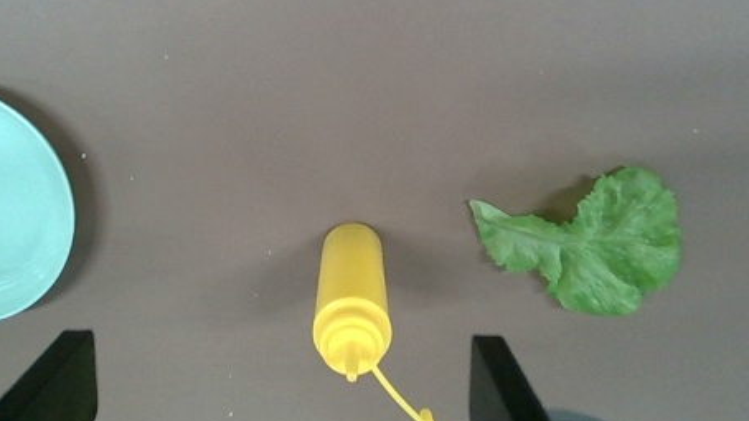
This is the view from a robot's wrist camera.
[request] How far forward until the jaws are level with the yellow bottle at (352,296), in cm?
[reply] 21.5 centimeters.
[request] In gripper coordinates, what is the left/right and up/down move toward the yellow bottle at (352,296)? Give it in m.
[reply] Right 0.026 meters and down 0.074 meters.
